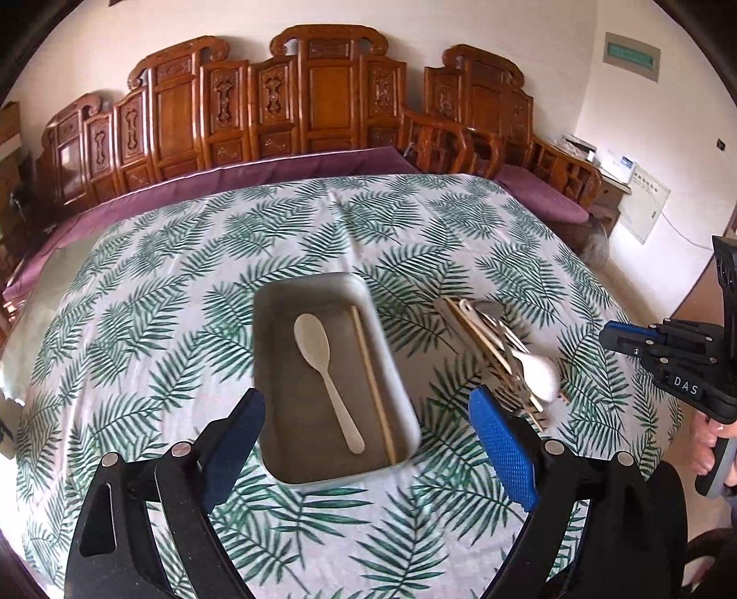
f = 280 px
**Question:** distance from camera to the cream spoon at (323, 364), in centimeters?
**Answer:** 28.6 centimeters

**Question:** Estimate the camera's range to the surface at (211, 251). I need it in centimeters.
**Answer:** 41.1 centimeters

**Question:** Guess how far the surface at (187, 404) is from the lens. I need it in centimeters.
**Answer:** 24.3 centimeters

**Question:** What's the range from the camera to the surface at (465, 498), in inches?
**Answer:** 8.1 inches

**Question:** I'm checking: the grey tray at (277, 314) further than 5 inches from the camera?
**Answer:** yes

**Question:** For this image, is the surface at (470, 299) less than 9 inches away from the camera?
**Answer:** no

